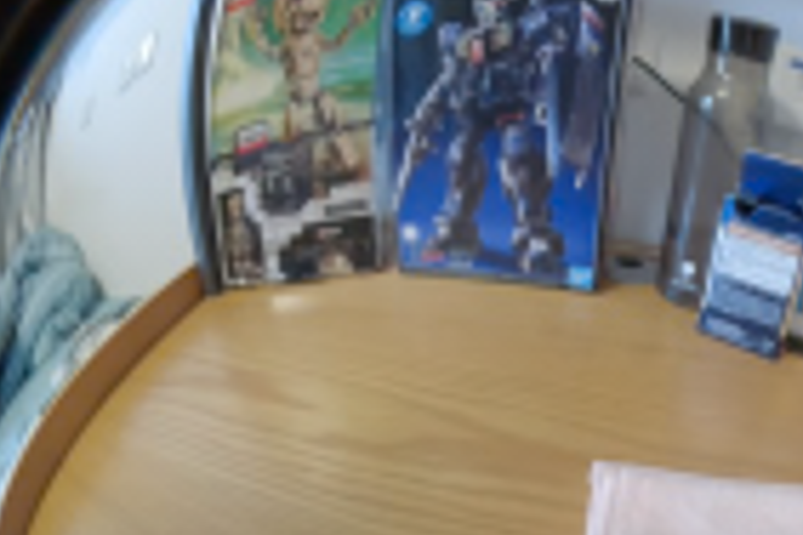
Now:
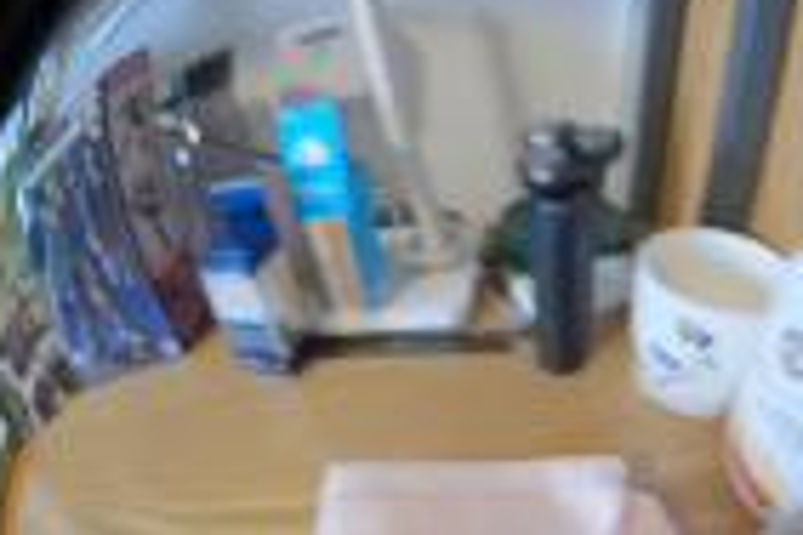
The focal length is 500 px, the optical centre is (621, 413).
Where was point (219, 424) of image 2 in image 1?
[689, 373]
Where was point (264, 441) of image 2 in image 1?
[763, 405]
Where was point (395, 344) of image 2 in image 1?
out of view
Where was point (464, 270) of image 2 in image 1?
out of view
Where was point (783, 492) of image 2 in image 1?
out of view
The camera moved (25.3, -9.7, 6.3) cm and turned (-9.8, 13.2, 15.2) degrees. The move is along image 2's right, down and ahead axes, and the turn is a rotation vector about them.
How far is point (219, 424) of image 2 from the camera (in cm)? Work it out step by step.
In image 1: (689, 373)
Lens distortion: too large to triangulate
Estimated depth: about 28.0 cm
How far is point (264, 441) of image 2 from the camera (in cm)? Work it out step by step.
In image 1: (763, 405)
Lens distortion: too large to triangulate
Estimated depth: about 27.7 cm
